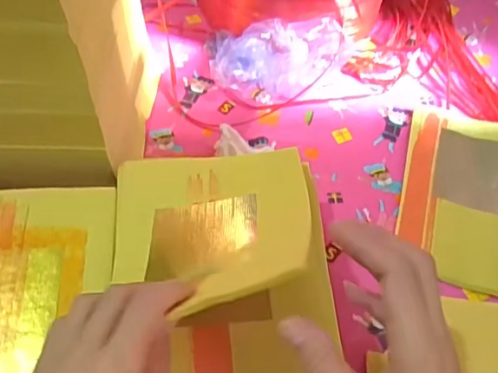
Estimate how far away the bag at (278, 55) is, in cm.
64.0
